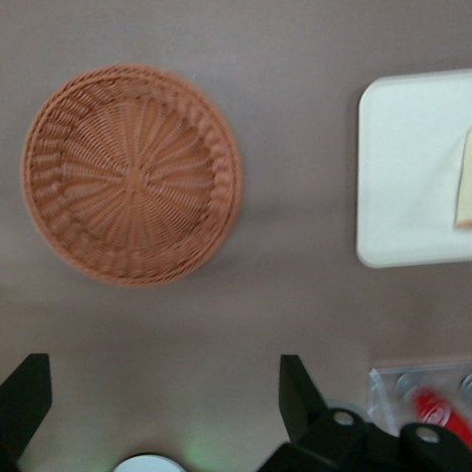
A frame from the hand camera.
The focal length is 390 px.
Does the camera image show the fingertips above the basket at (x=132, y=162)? no
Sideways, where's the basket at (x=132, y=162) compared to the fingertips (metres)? left: 0.077 metres
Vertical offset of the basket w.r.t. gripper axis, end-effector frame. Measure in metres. up: 0.089 metres
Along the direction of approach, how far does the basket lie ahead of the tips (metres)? around 0.410 metres
